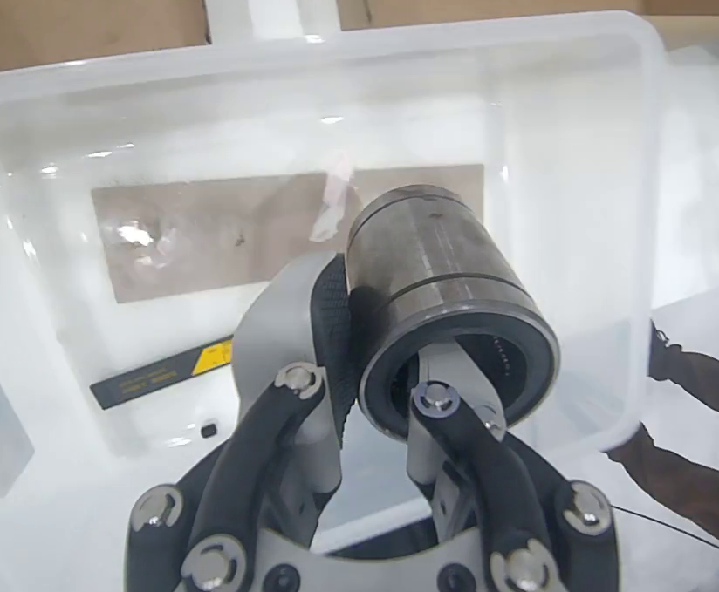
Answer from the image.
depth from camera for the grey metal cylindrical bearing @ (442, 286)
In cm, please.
I'd say 11.5 cm.
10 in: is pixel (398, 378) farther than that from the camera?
nope
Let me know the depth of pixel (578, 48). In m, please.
Roughly 0.161 m.
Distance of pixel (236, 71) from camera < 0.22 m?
yep
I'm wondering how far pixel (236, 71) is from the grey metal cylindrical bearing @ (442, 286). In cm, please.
They're about 9.0 cm apart.
